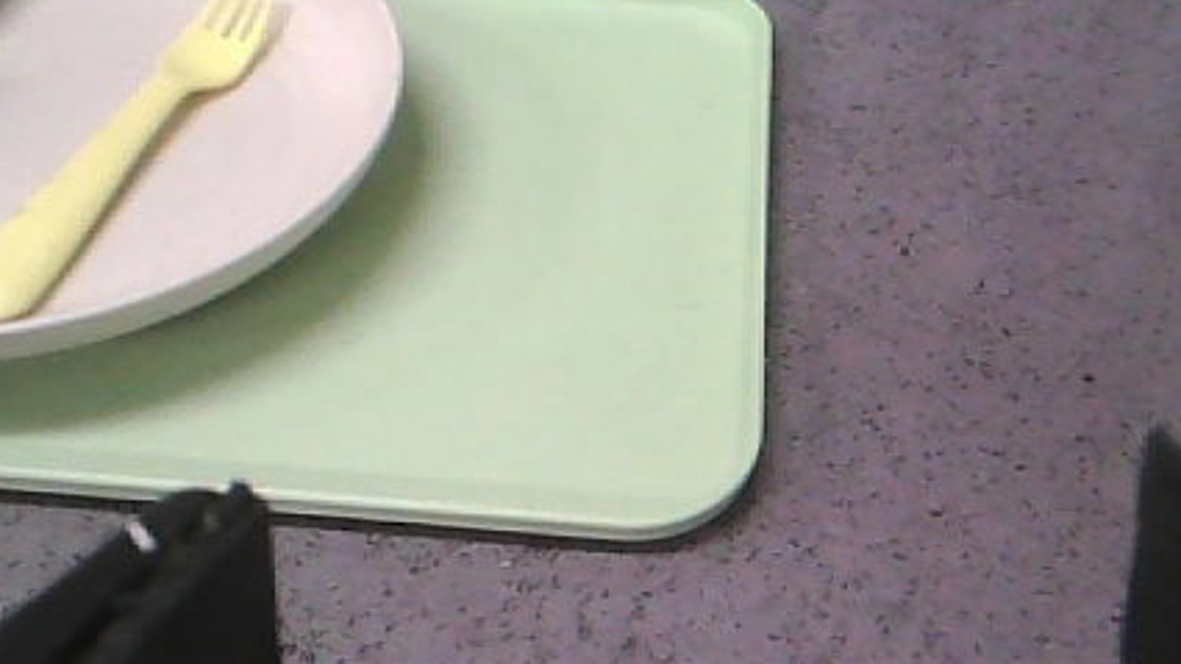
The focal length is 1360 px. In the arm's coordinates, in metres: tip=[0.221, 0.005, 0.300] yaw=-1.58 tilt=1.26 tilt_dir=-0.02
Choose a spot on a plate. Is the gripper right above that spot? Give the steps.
Plate: pixel (95, 95)
Where the gripper would land: below the picture
Offset right in the picture ≈ -0.199 m
Offset up in the picture ≈ 0.325 m
Picture right, in the arm's axes = (cos(yaw), sin(yaw)) = (cos(-1.58), sin(-1.58)) = (-0.009, -1.000)
Picture up, in the arm's axes = (-sin(yaw), cos(yaw)) = (1.000, -0.009)
Move = offset right × picture right + offset up × picture up = -0.199 × (-0.009, -1.000) + 0.325 × (1.000, -0.009) = (0.327, 0.196) m
Goal = tip + move = (0.221, 0.005) + (0.327, 0.196) = (0.548, 0.201) m
Length of the move = √(0.327² + 0.196²) = 0.381 m
Lined up (within 0.02 m)? 0.381 ≥ 0.02, so no
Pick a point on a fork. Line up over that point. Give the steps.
Fork: pixel (112, 159)
Where the gripper would land: below the picture
Offset right in the picture ≈ -0.182 m
Offset up in the picture ≈ 0.287 m
Picture right, in the arm's axes = (cos(yaw), sin(yaw)) = (cos(-1.58), sin(-1.58)) = (-0.009, -1.000)
Picture up, in the arm's axes = (-sin(yaw), cos(yaw)) = (1.000, -0.009)
Move = offset right × picture right + offset up × picture up = -0.182 × (-0.009, -1.000) + 0.287 × (1.000, -0.009) = (0.289, 0.179) m
Goal = tip + move = (0.221, 0.005) + (0.289, 0.179) = (0.510, 0.184) m
Length of the move = √(0.289² + 0.179²) = 0.340 m
Lined up before moving (within 0.02 m)? 0.340 ≥ 0.02, so no
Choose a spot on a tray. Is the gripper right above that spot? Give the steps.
Tray: pixel (568, 262)
Where the gripper would land: below the picture
Offset right in the picture ≈ -0.032 m
Offset up in the picture ≈ 0.248 m
Picture right, in the arm's axes = (cos(yaw), sin(yaw)) = (cos(-1.58), sin(-1.58)) = (-0.009, -1.000)
Picture up, in the arm's axes = (-sin(yaw), cos(yaw)) = (1.000, -0.009)
Move = offset right × picture right + offset up × picture up = -0.032 × (-0.009, -1.000) + 0.248 × (1.000, -0.009) = (0.248, 0.030) m
Goal = tip + move = (0.221, 0.005) + (0.248, 0.030) = (0.469, 0.035) m
Length of the move = √(0.248² + 0.030²) = 0.250 m
Lined up (within 0.02 m)? 0.250 ≥ 0.02, so no
